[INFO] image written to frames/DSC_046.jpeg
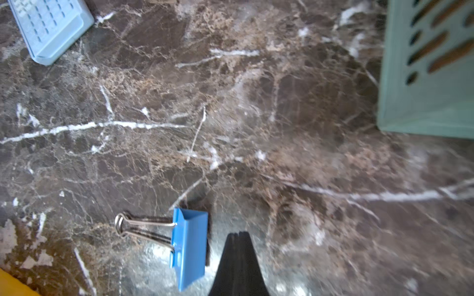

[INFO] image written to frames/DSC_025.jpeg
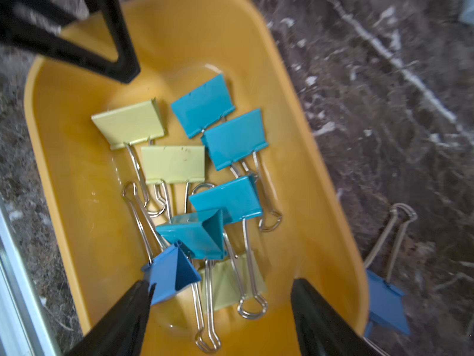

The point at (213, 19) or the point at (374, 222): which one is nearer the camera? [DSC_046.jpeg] The point at (374, 222).
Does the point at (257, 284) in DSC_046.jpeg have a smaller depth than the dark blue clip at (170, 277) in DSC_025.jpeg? Yes.
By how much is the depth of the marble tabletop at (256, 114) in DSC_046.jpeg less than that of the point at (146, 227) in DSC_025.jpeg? 0.026 metres.
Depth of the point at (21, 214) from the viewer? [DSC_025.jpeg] 0.168 metres.
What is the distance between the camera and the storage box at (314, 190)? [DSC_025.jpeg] 0.135 metres.
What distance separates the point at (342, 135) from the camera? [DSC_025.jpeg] 0.201 metres.
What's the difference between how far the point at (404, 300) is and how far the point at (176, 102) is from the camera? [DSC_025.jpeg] 0.027 metres.
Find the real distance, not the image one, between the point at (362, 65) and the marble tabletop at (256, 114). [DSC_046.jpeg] 0.091 metres.
